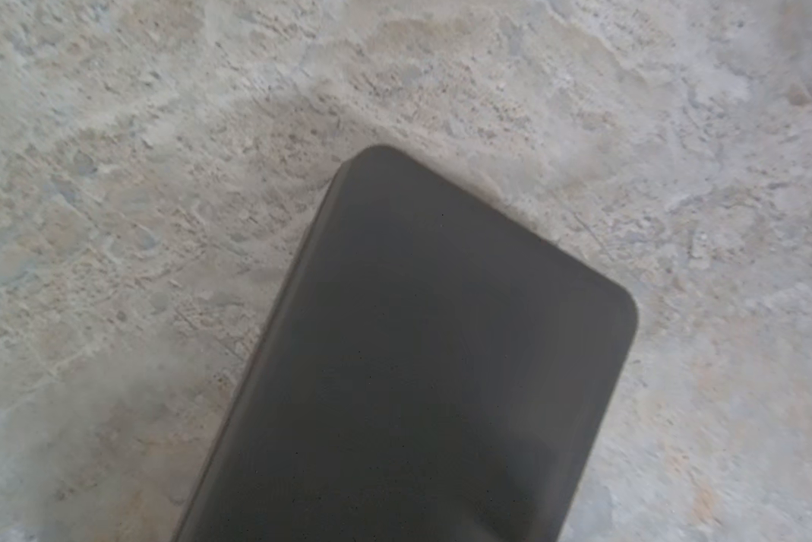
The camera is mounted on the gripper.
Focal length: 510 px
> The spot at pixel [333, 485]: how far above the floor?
2.1 centimetres
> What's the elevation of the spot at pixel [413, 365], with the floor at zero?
1.9 centimetres
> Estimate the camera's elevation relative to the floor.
11.3 centimetres
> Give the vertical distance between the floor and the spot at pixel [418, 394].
1.9 centimetres
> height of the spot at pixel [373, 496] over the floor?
2.1 centimetres
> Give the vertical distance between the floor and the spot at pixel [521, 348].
1.8 centimetres
